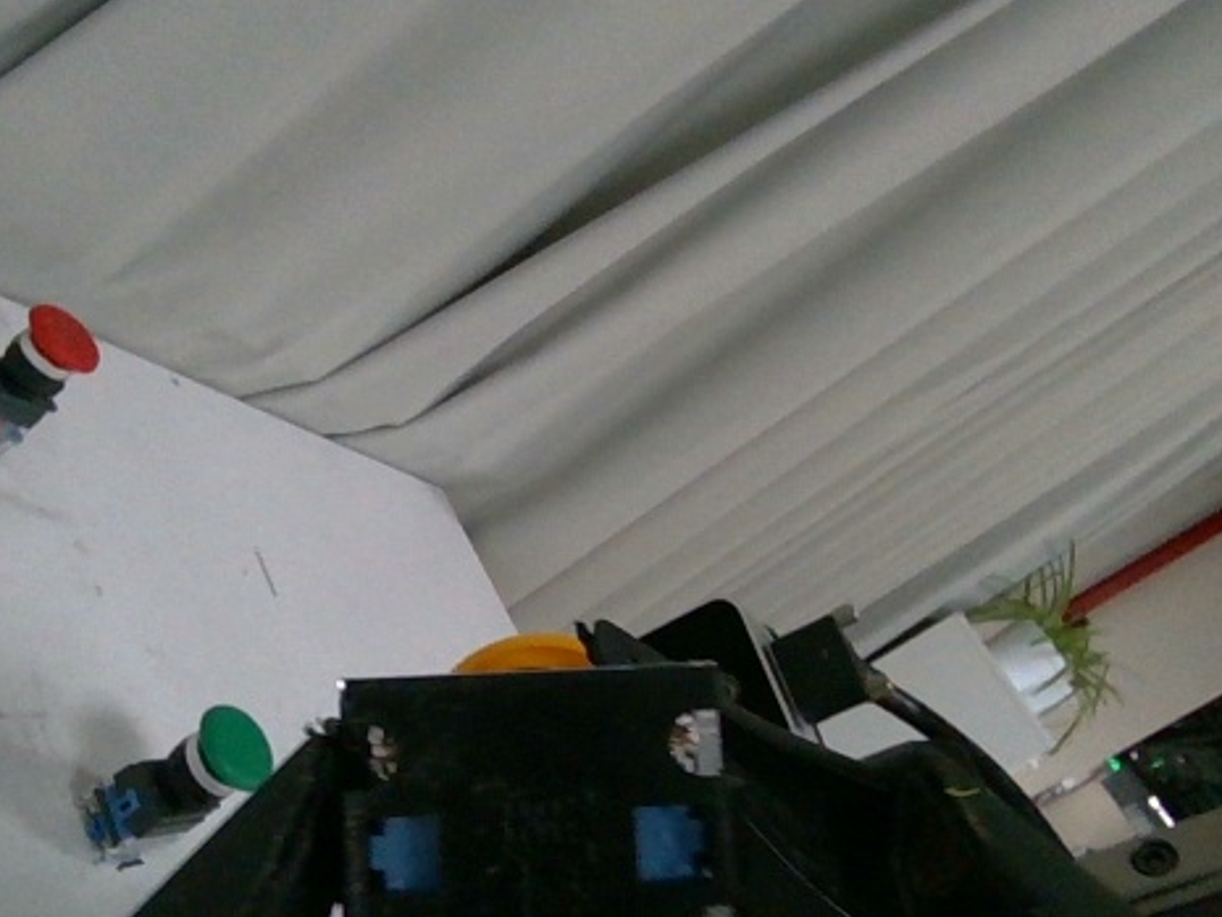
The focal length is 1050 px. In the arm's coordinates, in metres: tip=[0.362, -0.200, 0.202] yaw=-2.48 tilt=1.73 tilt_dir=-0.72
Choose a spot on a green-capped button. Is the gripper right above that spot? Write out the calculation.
Green-capped button: at (185, 773)
Where the gripper would land: (608, 737)
Gap right in the picture ≈ 0.039 m (measured parallel to the ground, though from here the point appears left of the landing spot)
Gap up in the picture ≈ 0.280 m (measured parallel to the ground, though from here the point appears below the landing spot)
Picture right, in the arm's axes = (cos(yaw), sin(yaw)) = (cos(-2.48), sin(-2.48)) = (-0.789, -0.614)
Picture up, in the arm's axes = (-sin(yaw), cos(yaw)) = (0.614, -0.789)
Move = gap right × picture right + gap up × picture up = 0.039 × (-0.789, -0.614) + 0.280 × (0.614, -0.789) = (0.141, -0.245) m
Target = tip + move = (0.362, -0.200) + (0.141, -0.245) = (0.503, -0.445) m
Distance to move = √(0.141² + (-0.245)²) = 0.283 m
Lined up (within 0.02 m)? 0.283 ≥ 0.02, so no
